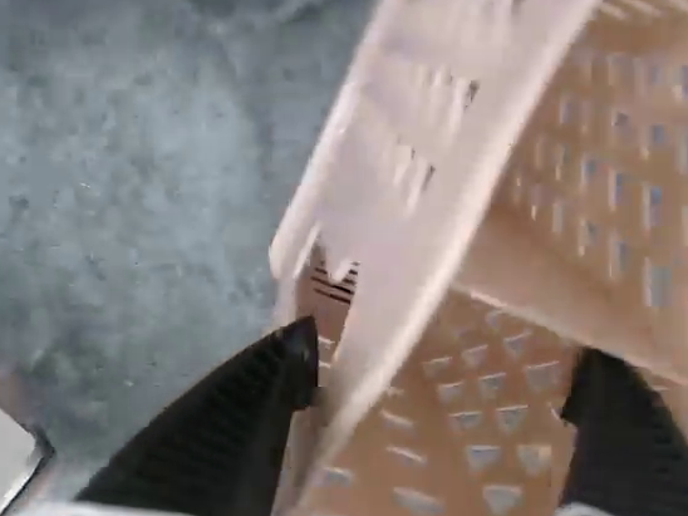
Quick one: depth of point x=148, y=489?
82 millimeters.
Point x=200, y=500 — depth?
83 millimeters.
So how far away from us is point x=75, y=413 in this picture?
262 millimeters.
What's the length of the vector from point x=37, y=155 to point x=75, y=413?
119 millimeters.
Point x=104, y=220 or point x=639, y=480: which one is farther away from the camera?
Point x=104, y=220.
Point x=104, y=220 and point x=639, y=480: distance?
205 millimeters.
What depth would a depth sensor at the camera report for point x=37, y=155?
216 millimeters.
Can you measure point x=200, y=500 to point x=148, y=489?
7 millimeters.
